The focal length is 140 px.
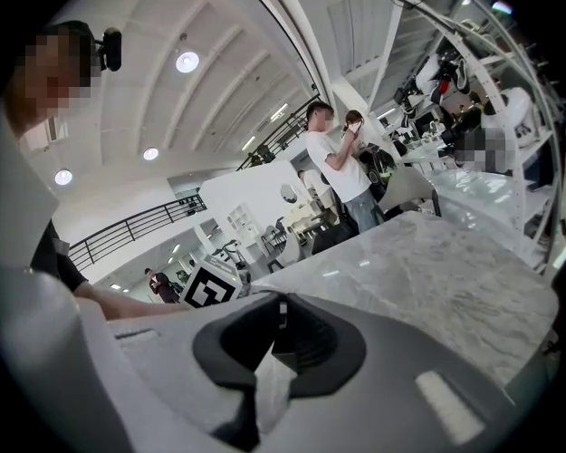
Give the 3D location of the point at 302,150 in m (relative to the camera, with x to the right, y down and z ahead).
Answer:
(0.698, -2.659, 4.421)

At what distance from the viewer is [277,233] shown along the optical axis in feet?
14.25

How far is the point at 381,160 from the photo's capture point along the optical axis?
4.169ft

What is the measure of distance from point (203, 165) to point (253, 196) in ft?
13.46

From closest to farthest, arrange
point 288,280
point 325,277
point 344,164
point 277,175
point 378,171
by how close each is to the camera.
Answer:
point 325,277 < point 288,280 < point 344,164 < point 378,171 < point 277,175

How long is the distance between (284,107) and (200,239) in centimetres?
794.1

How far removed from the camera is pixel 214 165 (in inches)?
255.20

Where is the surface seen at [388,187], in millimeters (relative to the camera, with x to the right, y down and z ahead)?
(940, -345, 1025)

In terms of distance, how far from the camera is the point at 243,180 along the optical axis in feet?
13.98

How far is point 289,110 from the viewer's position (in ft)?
20.66

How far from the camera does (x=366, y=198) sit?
3.340 ft

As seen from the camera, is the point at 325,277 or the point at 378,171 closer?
the point at 325,277

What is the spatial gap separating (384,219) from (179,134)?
7761 mm

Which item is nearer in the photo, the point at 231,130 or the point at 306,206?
the point at 306,206

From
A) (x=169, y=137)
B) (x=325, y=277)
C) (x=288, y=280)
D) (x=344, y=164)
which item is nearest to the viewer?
(x=325, y=277)

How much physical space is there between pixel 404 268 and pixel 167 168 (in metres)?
7.47

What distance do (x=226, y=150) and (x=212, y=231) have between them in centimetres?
505.9

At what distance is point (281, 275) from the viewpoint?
737 mm

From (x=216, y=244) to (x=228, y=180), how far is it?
3.20 m

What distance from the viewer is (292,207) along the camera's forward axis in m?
3.94

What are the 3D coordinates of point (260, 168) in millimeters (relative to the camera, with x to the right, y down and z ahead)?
(-684, -1737, 3920)

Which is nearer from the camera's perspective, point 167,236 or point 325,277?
point 325,277

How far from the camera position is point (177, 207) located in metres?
4.72
